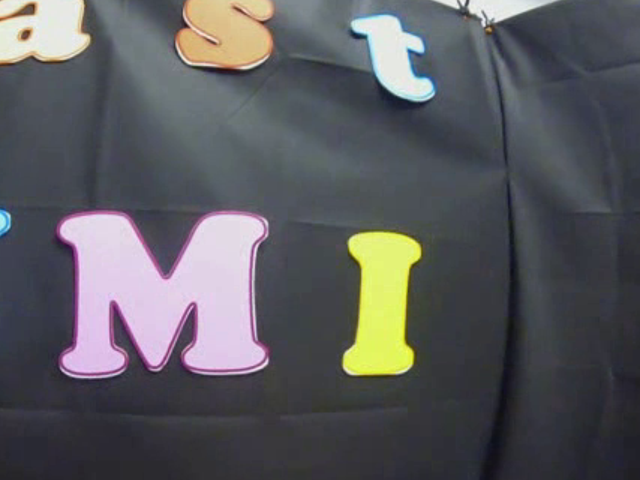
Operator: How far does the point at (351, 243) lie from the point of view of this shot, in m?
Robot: around 0.968 m
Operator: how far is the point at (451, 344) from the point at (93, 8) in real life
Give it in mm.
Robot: around 1120 mm
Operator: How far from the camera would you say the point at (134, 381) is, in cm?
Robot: around 74.7 cm
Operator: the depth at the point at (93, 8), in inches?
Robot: around 33.7 in
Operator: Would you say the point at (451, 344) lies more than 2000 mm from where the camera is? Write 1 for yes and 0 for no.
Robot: 0
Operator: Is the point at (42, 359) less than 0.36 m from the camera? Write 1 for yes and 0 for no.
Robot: 0
